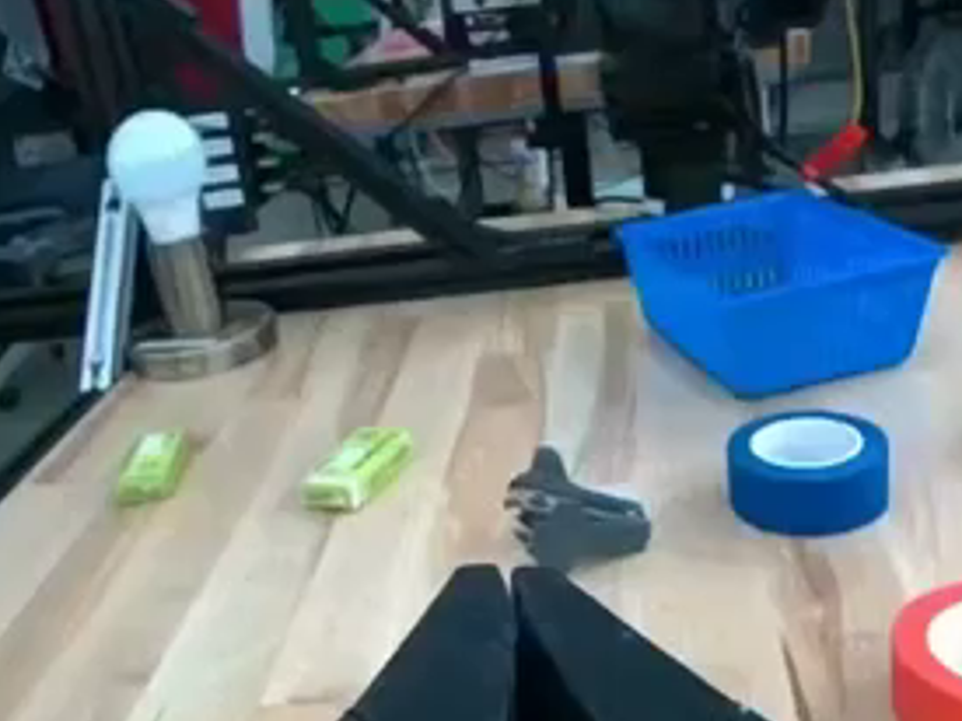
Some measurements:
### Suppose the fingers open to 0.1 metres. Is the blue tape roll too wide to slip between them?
No.

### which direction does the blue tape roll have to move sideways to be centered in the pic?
left

